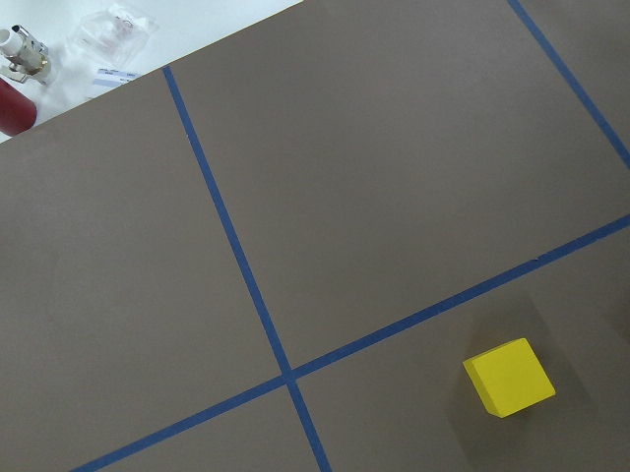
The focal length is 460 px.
How far are the red canister at x=11, y=102 and the yellow block at x=508, y=377 from each other? A rough figure will do.

711 mm.

Tell me: pixel x=124, y=162 or the red canister at x=11, y=102, which is nearer the camera?

Pixel x=124, y=162.

Who is nearer to the camera, pixel x=496, y=306 or the yellow block at x=508, y=377?

The yellow block at x=508, y=377.

Tell me how far into the scene pixel x=145, y=359 sits, measured from the camera. A rough figure will do.

478 mm.

What distance separates pixel x=38, y=304 from the camera? A rough figure will do.

510 mm.

